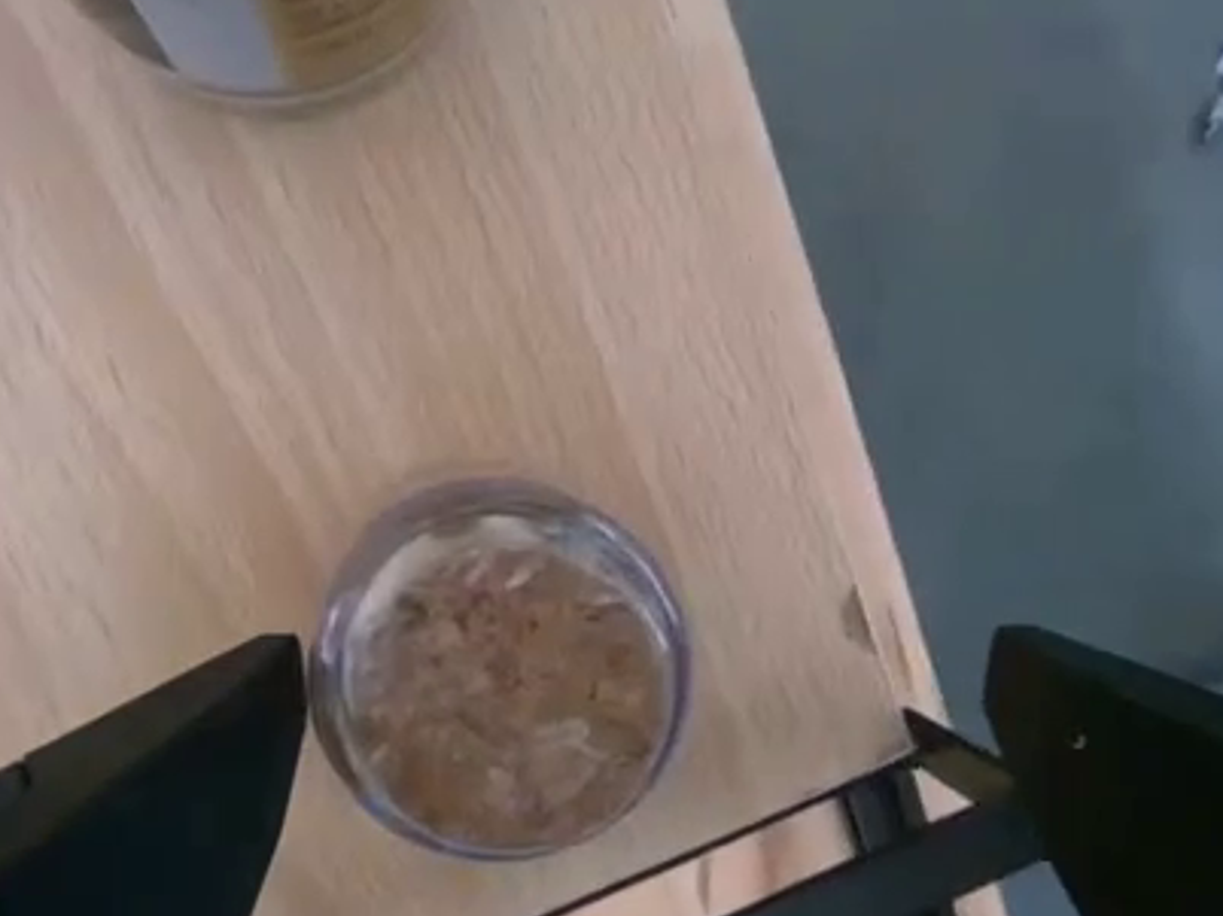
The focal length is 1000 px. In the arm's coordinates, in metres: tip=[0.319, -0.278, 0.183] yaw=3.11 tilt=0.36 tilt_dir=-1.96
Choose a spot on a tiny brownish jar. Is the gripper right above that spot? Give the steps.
Tiny brownish jar: pixel (226, 34)
Going straight down, the gripper lands at: (579, 624)
Gap right in the picture ≈ -0.045 m
Gap up in the picture ≈ 0.070 m
Picture right, in the arm's axes = (cos(yaw), sin(yaw)) = (cos(3.11), sin(3.11)) = (-1.000, 0.032)
Picture up, in the arm's axes = (-sin(yaw), cos(yaw)) = (-0.032, -1.000)
Move = gap right × picture right + gap up × picture up = -0.045 × (-1.000, 0.032) + 0.070 × (-0.032, -1.000) = (0.043, -0.071) m
New position = tip + move = (0.319, -0.278) + (0.043, -0.071) = (0.362, -0.349) m
Distance to move = √(0.043² + (-0.071)²) = 0.083 m
Lined up (within 0.02 m)? 0.083 ≥ 0.02, so no
